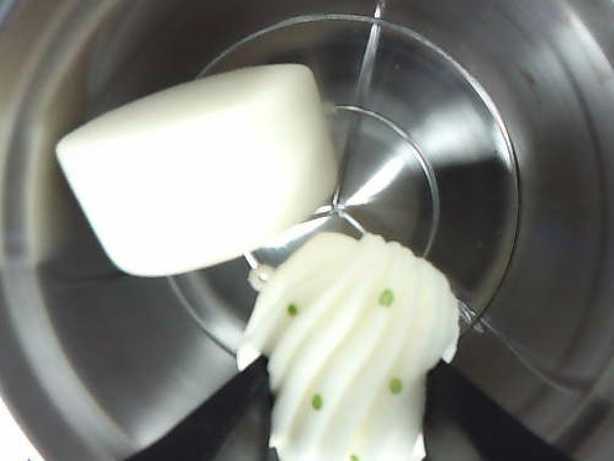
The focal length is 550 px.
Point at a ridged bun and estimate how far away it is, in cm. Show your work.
Pixel: (353, 364)
Edges: (245, 332), (426, 385)
Size in pixels = sqrt((426 - 245)**2 + (385 - 332)**2) = 189 px
Physical size ~ 3.8 cm
Distance from the camera = focal length * physical size / size in pixels = 550 * 3.8 / 189 = 11.1 cm
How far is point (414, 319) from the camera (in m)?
0.11
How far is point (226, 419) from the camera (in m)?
0.09
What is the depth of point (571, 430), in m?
0.13
